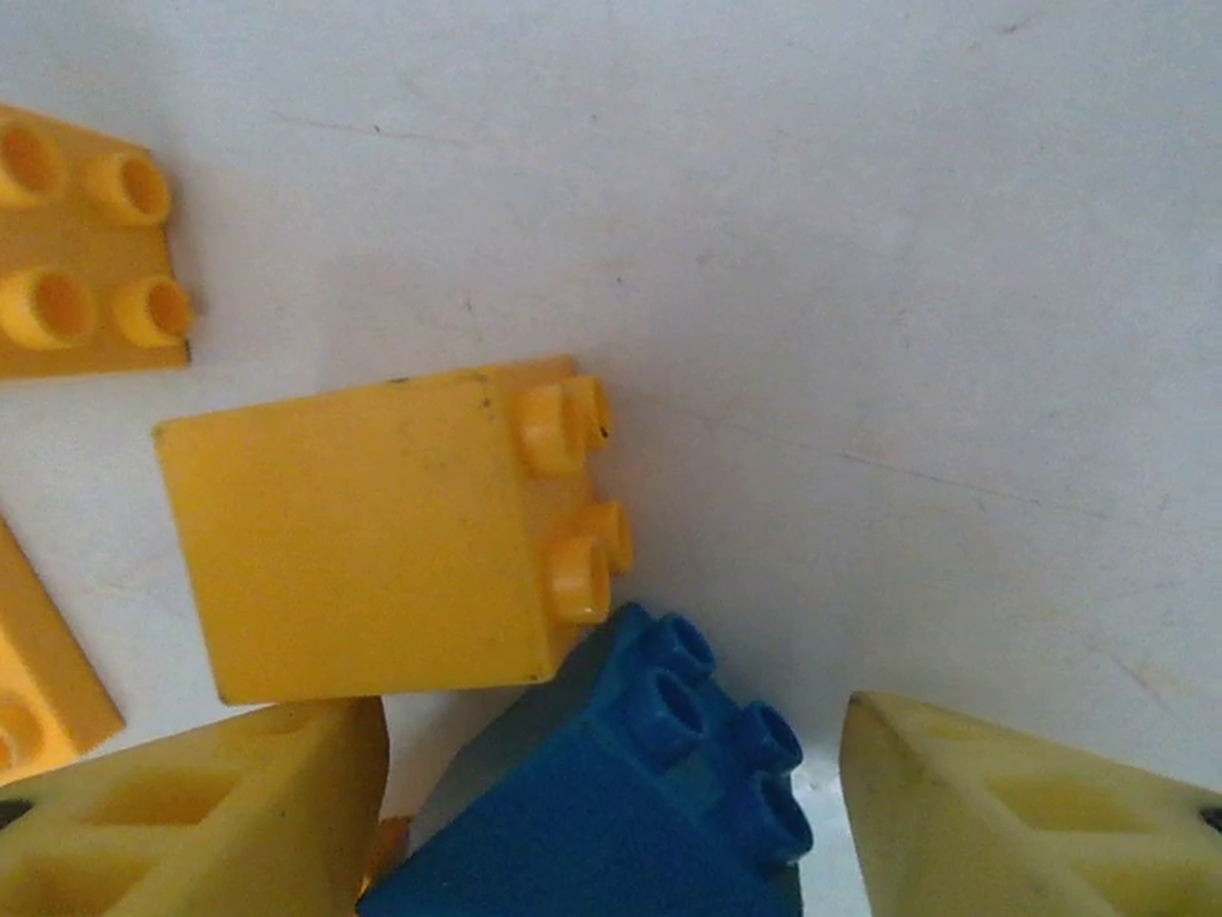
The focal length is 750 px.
[request] In the camera image, the blue lego near [631, 791] is absent from which side of the yellow brick near [392, 535]: right or left?
[reply] Left
[request] From the camera's viewpoint, should the yellow brick near [392, 535] be moved right or left to close the sideways gap to the blue lego near [631, 791]?
[reply] Right
